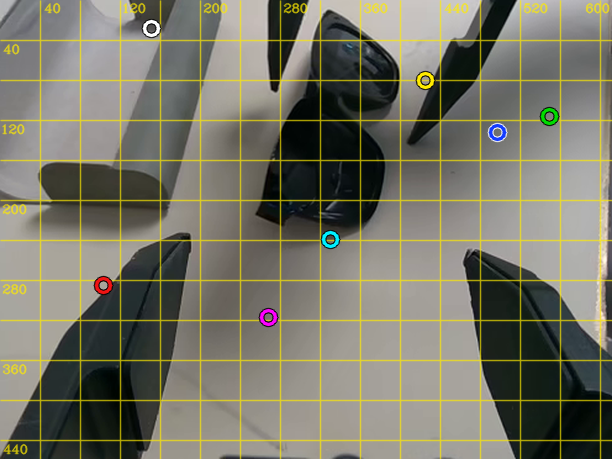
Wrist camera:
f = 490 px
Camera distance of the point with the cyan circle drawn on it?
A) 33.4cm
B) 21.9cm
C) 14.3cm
B)
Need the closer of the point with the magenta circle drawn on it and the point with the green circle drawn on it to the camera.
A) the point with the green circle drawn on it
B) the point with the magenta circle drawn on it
B)
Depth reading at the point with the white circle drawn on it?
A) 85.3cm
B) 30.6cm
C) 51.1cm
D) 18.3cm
B)
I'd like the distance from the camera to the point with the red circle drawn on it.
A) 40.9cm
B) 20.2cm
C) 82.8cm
B)
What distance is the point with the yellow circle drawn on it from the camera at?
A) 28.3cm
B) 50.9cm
A)
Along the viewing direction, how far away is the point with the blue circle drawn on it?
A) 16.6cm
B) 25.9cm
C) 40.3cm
B)
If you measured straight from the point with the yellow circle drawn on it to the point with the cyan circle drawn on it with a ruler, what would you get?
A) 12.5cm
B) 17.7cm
A)
